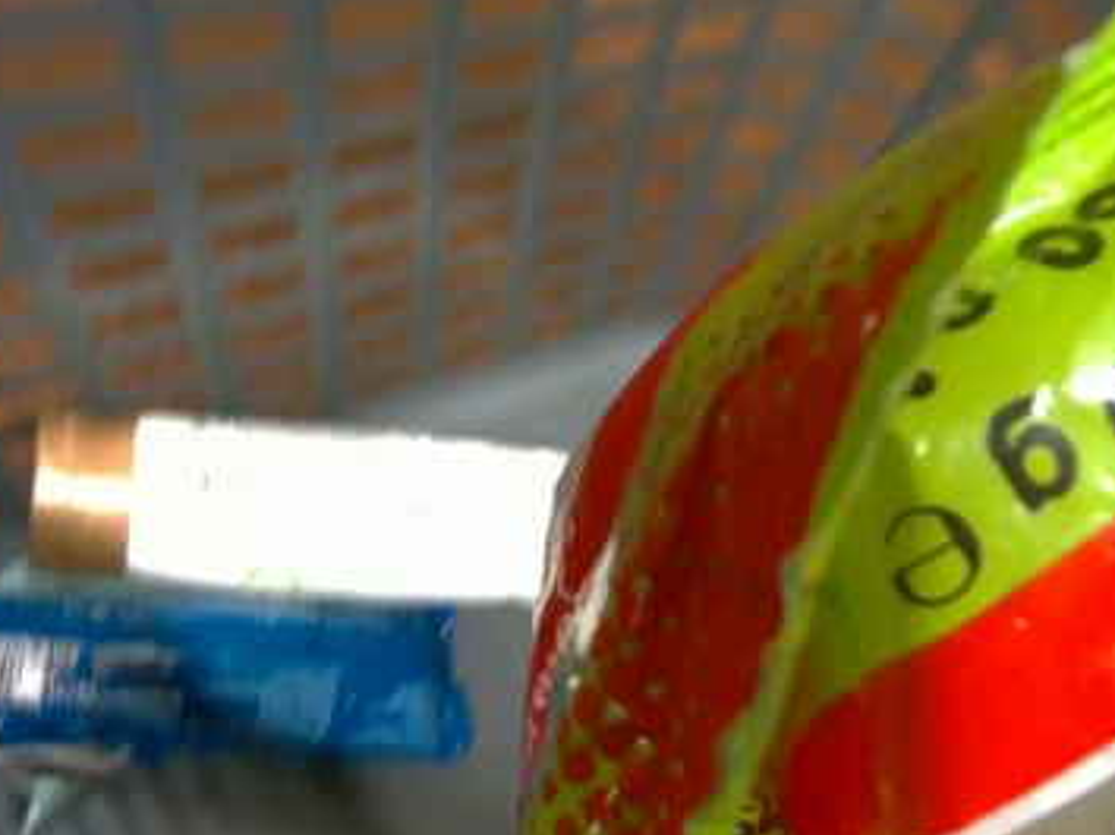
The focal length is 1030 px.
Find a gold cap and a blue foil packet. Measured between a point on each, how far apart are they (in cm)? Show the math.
Gold cap: at (83, 499), depth ≈ 29.4 cm
Blue foil packet: at (67, 682), depth ≈ 29.2 cm
Gap in the image plane ≈ 5.3 cm
Depth gap = 29.4 - 29.2 = 0.2 cm
Total distance = sqrt(gap in the image plane^2 + depth gap^2) = sqrt(5.3^2 + 0.2^2) = 5.3 cm
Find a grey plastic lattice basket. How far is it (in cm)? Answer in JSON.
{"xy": [300, 187], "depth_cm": 25.7}
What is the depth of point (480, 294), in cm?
34.4
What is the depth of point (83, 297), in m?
0.247
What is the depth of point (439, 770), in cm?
36.3
